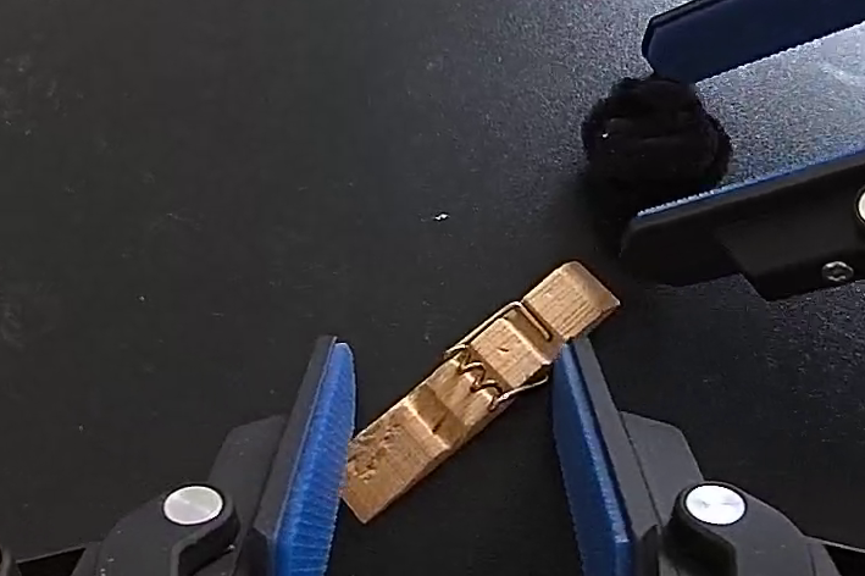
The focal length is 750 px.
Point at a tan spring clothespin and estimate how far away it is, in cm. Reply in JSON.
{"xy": [509, 354], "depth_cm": 12.3}
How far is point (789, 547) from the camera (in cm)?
6.7
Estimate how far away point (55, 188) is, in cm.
14.6
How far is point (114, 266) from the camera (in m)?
0.14
